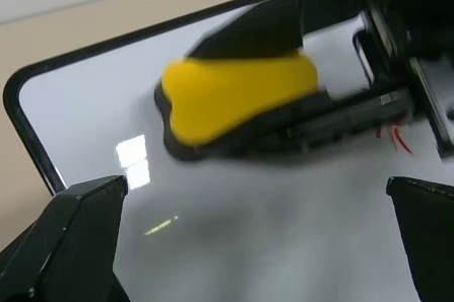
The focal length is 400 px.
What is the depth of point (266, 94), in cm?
14.0
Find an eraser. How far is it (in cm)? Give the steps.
Location: (237, 93)
Opposite edges: (161, 115), (317, 80)
Size in pixels = sqrt((317 - 161)^2 + (115 - 80)^2) = 160 px
Physical size: about 5.8 cm
Distance = focal length * physical size / size in pixels = 400 * 5.8 / 160 = 14.5 cm
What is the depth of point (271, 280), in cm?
13.9
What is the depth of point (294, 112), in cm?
13.1
